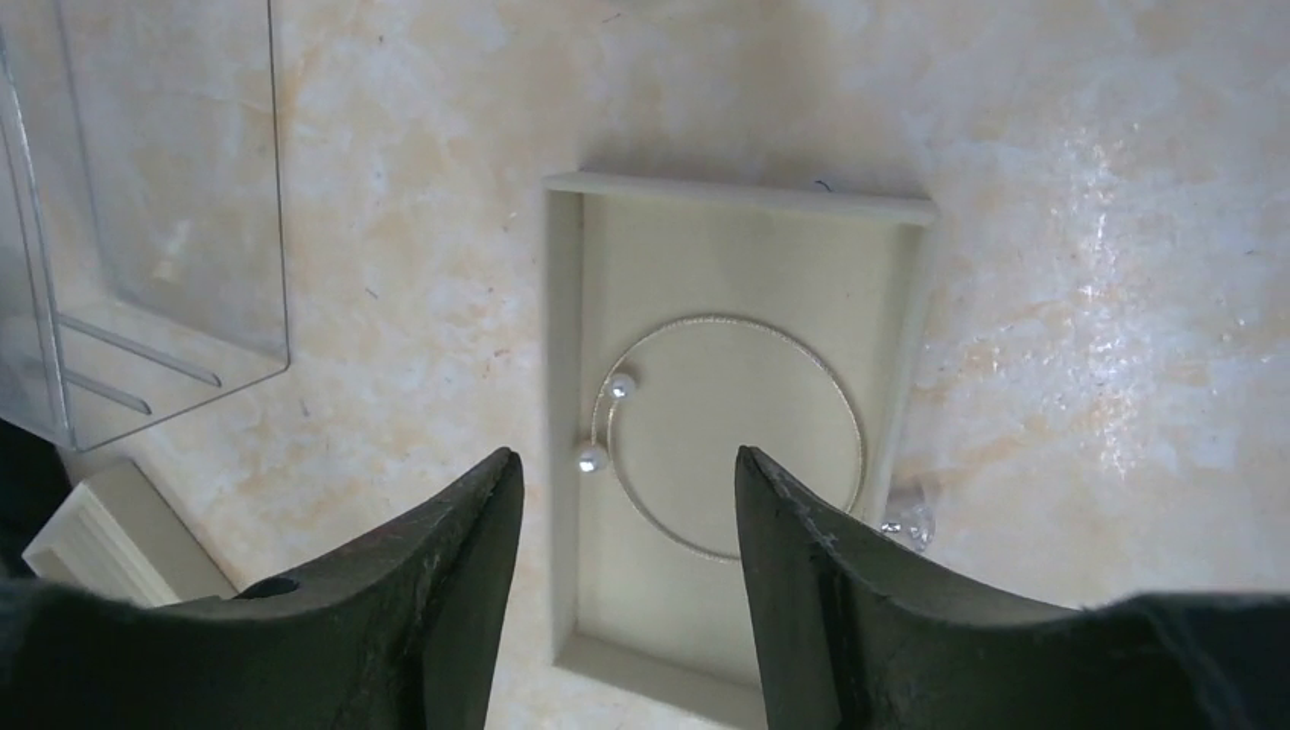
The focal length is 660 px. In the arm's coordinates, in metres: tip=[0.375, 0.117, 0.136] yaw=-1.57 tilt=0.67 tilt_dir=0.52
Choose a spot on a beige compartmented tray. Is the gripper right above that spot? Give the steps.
Beige compartmented tray: at (808, 262)
Where the gripper would land: (745, 340)
Gap right in the image ≈ 0.022 m
Gap up in the image ≈ 0.031 m
Image right, in the arm's axes = (cos(yaw), sin(yaw)) = (cos(-1.57), sin(-1.57)) = (0.001, -1.000)
Image up, in the arm's axes = (-sin(yaw), cos(yaw)) = (1.000, 0.001)
Move = gap right * image right + gap up * image up = 0.022 * (0.001, -1.000) + 0.031 * (1.000, 0.001) = (0.031, -0.022) m
Goal = tip + move = (0.375, 0.117) + (0.031, -0.022) = (0.406, 0.095) m
Distance to move = sqrt(0.031^2 + (-0.022)^2) = 0.038 m
Lined up (within 0.02 m)? 0.038 >= 0.02, so no
